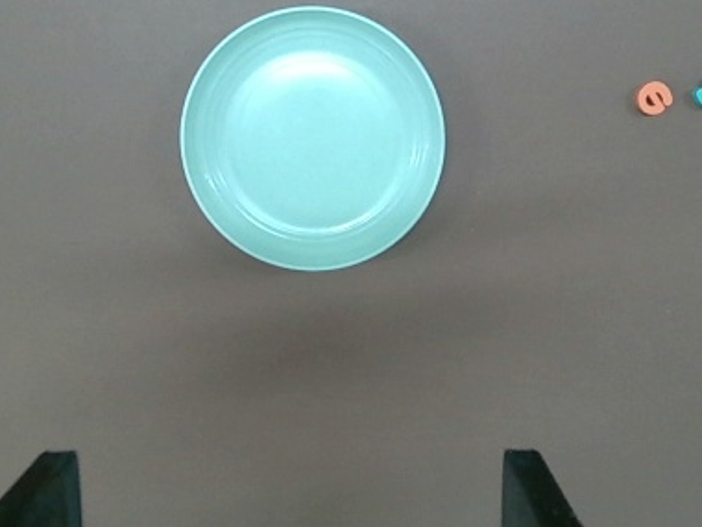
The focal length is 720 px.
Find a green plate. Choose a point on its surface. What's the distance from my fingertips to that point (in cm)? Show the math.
Where the fingertips would meet: pixel (293, 465), depth ≈ 16.4 cm
Green plate: pixel (314, 117), depth ≈ 54.9 cm
Forward = object depth - fingertip depth = 54.9 - 16.4 = 38.5 cm
Right of the fingertips ≈ -0.7 cm
Down from the fingertips ≈ -12.1 cm
Distance = sqrt(forward^2 + right^2 + down^2) = sqrt(38.5^2 + (-0.7)^2 + (-12.1)^2) = 40.4 cm
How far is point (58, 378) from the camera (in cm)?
58.4
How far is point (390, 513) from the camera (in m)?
0.606
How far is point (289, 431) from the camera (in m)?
0.593
